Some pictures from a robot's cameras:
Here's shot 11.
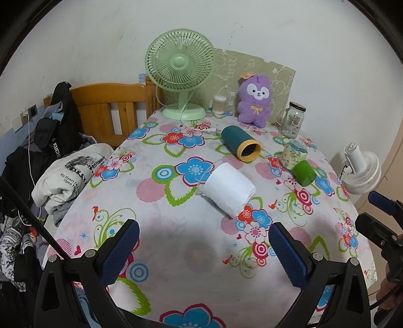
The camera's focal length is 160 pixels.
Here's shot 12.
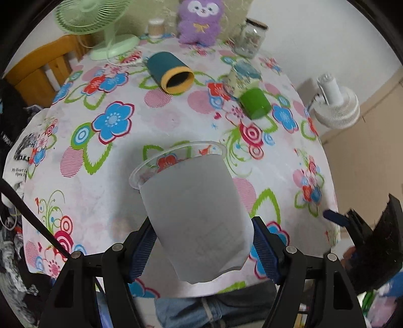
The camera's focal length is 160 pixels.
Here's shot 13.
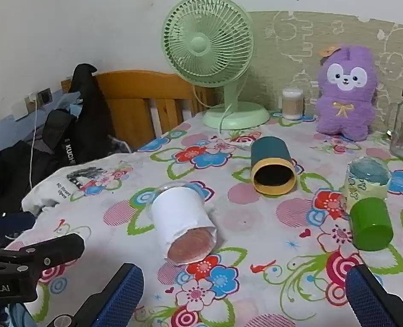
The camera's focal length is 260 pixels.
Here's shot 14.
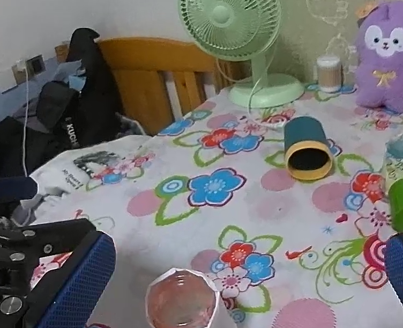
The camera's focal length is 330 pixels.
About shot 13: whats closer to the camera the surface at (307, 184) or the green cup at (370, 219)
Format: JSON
{"result": "green cup at (370, 219)"}
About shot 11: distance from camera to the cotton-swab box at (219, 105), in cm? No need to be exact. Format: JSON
{"result_cm": 62}
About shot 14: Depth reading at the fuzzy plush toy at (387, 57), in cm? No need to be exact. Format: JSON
{"result_cm": 53}
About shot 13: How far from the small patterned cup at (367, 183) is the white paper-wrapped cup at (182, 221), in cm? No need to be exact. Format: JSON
{"result_cm": 23}
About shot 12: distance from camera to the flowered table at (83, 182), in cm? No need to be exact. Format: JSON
{"result_cm": 19}
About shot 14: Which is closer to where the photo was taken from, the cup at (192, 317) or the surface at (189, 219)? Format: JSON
{"result": "cup at (192, 317)"}
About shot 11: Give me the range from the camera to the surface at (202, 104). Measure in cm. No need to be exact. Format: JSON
{"result_cm": 67}
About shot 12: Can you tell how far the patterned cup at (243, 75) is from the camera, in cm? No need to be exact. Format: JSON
{"result_cm": 24}
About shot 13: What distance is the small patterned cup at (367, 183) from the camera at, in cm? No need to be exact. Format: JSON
{"result_cm": 28}
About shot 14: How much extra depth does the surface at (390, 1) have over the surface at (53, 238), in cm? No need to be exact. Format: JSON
{"result_cm": 37}
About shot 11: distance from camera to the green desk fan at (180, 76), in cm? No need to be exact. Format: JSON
{"result_cm": 42}
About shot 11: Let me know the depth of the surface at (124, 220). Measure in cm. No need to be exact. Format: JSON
{"result_cm": 22}
